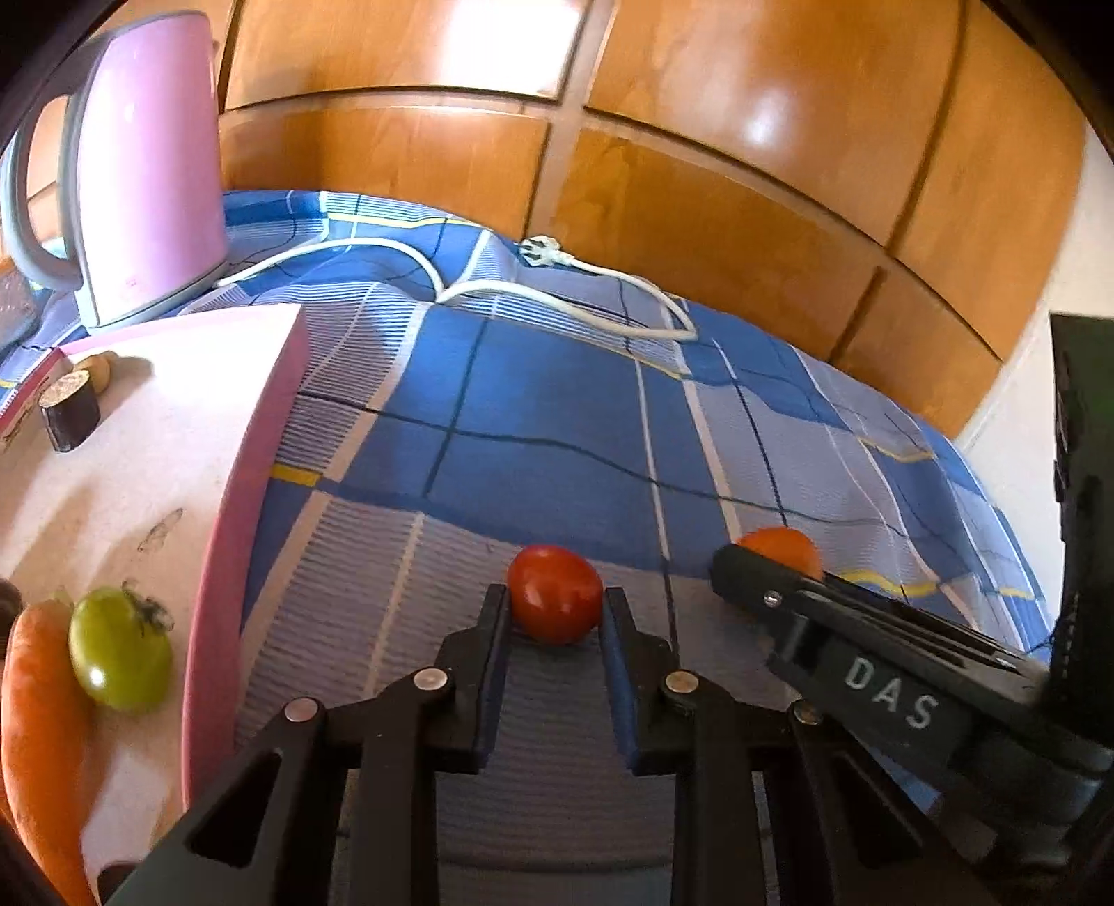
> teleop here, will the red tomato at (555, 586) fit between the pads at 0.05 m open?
Yes.
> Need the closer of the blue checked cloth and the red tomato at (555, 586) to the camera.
The red tomato is closer.
